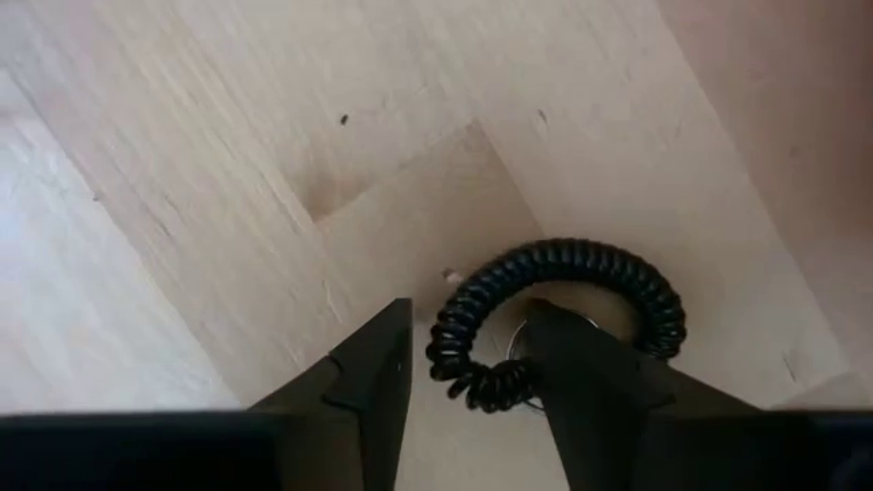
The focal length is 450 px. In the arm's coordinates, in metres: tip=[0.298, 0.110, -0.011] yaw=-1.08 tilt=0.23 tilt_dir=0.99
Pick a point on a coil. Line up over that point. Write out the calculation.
Coil: at (464, 358)
Going straight down, the gripper lands at: (477, 319)
Gap right in the picture ≈ -0.003 m
Gap up in the picture ≈ -0.008 m
Picture right, in the arm's axes = (cos(yaw), sin(yaw)) = (cos(-1.08), sin(-1.08)) = (0.471, -0.882)
Picture up, in the arm's axes = (-sin(yaw), cos(yaw)) = (0.882, 0.471)
Move = gap right * picture right + gap up * picture up = -0.003 * (0.471, -0.882) + (-0.008) * (0.882, 0.471) = (-0.008, -0.001) m
Goal = tip + move = (0.298, 0.110) + (-0.008, -0.001) = (0.290, 0.109) m
Length of the move = sqrt((-0.008)^2 + (-0.001)^2) = 0.008 m
Lined up before the move (within 0.02 m)? 0.008 < 0.02, so yes
